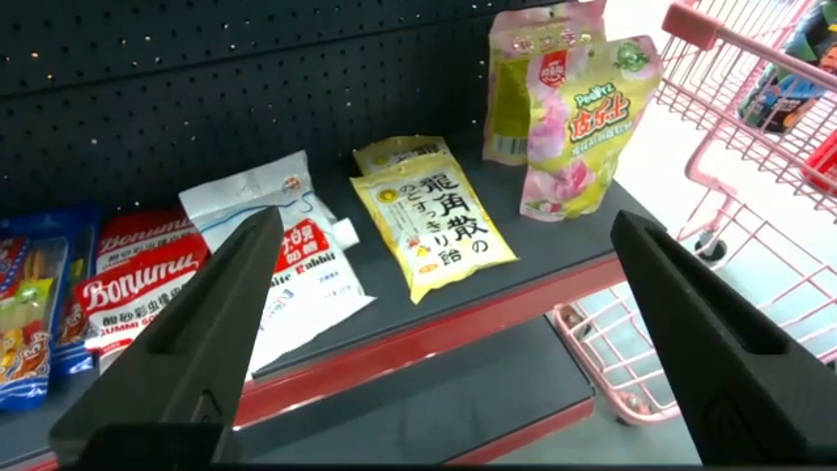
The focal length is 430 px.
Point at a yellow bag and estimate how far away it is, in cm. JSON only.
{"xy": [432, 224], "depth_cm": 49.3}
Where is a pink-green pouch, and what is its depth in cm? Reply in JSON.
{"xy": [574, 111], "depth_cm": 45.1}
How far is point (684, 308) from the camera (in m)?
0.094
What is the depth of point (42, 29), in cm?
38.8
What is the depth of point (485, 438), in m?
0.744
